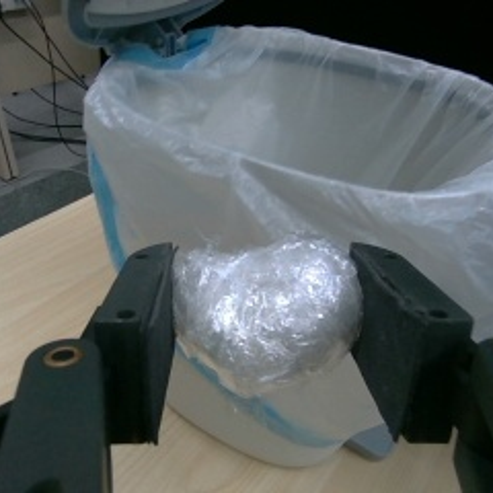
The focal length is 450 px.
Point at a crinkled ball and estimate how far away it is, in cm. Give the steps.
Location: (263, 302)
Endpoints: (178, 328), (359, 307)
Span in the image = sqrt((359 - 178)^2 + (328 - 307)^2) = 182 px
True span: about 3.7 cm
Distance = focal length * true span / span in the image = 450 * 3.7 / 182 = 9.1 cm
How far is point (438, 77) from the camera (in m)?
0.275
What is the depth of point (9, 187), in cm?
166.8
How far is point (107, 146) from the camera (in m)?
0.199
